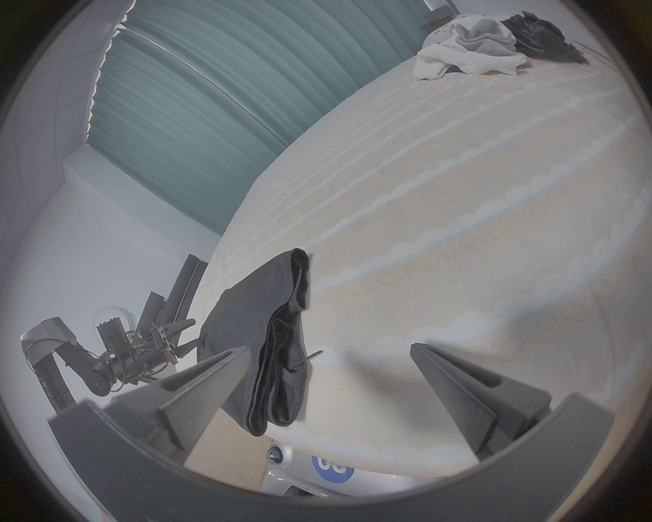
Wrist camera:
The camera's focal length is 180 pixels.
<question>Give me the range from the camera to the surface at (379, 414). (in mm) No need to be exact. Just the number.</question>
<answer>90</answer>
<question>What's the range from the camera to the surface at (243, 128)? (in mm) No need to be exact. Just the number.</question>
<answer>1246</answer>
<question>From the surface at (243, 128), how far is the surface at (383, 411)? (in mm) No need to be exact. Just the number.</question>
<answer>1881</answer>
<question>Say the depth of the surface at (383, 411). (in mm) No need to be exact. Just the number.</question>
<answer>90</answer>
<question>Between the surface at (242, 188) and the surface at (455, 195), which is further from where the shot was taken?</question>
<answer>surface at (242, 188)</answer>
<question>How far away does the surface at (439, 130) sit from the point where this was shot? (in mm) No need to be exact. Just the number.</question>
<answer>178</answer>
<question>What's the z-distance of the surface at (209, 298) from the camera? (in mm) No need to be exact. Just the number.</question>
<answer>499</answer>
<question>Please give distance of the surface at (439, 130) from the surface at (455, 195). (in mm) No need to be exact. Just the number.</question>
<answer>133</answer>
